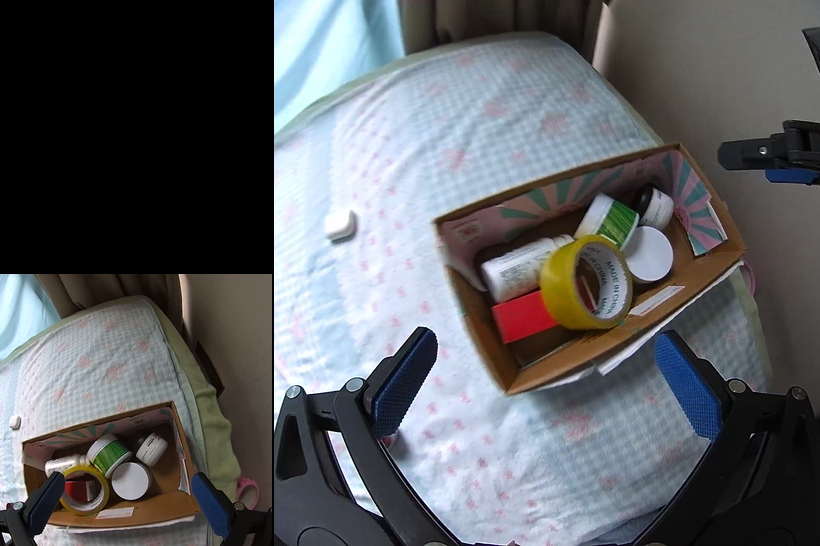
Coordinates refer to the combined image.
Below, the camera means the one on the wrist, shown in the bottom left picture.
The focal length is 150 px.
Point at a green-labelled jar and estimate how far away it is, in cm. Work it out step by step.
Pixel: (109, 453)
Opposite edges: (95, 466), (120, 442)
Size in pixels = sqrt((120 - 95)**2 + (466 - 442)**2) = 35 px
Real size ~ 6.3 cm
Depth = focal length * real size / size in pixels = 150 * 6.3 / 35 = 27.0 cm
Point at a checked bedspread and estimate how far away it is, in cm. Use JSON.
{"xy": [90, 373], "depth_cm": 36.7}
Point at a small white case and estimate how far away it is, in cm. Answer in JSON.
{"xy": [14, 422], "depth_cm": 39.8}
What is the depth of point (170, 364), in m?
0.318
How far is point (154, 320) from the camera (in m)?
0.359
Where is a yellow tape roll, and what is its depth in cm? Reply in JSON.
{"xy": [87, 490], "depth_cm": 27.4}
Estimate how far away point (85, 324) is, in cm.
42.3
